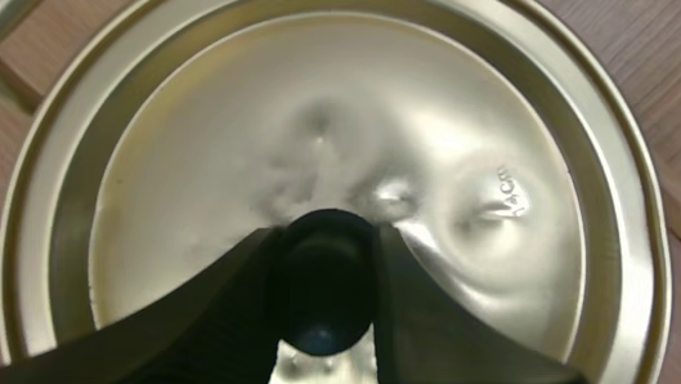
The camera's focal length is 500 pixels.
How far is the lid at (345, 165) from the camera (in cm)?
12.9
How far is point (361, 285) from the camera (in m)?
0.111
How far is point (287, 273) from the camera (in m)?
0.112
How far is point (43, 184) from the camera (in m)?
0.130
